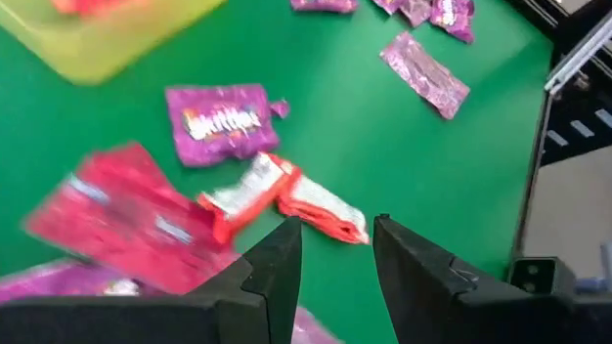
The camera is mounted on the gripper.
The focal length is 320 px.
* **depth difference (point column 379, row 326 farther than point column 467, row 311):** 204mm
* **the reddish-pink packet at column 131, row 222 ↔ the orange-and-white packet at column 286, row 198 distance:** 109mm
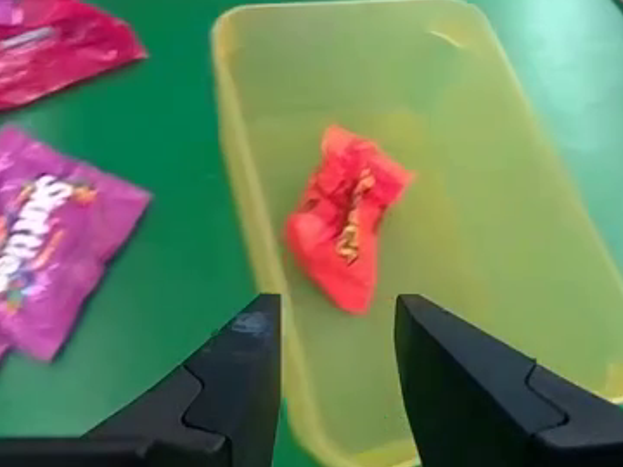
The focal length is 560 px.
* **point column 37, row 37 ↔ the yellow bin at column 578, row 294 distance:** 275mm
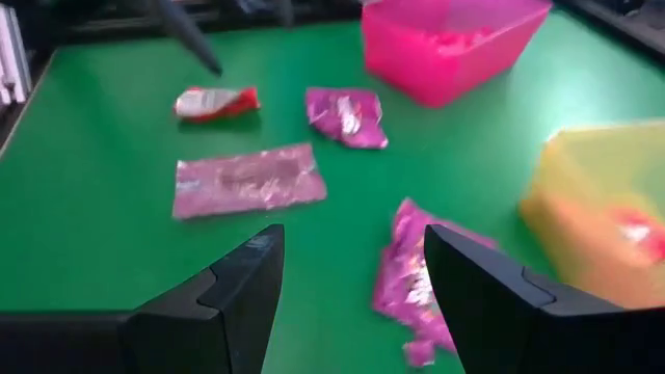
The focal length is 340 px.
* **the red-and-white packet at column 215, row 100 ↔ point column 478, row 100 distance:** 266mm
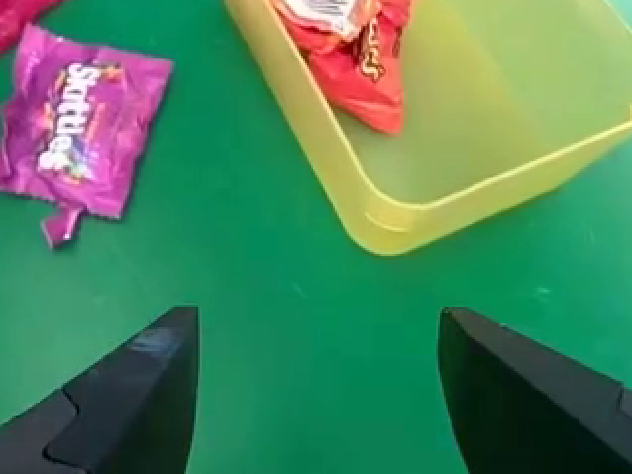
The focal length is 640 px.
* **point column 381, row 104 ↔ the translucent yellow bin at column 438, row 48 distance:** 54mm
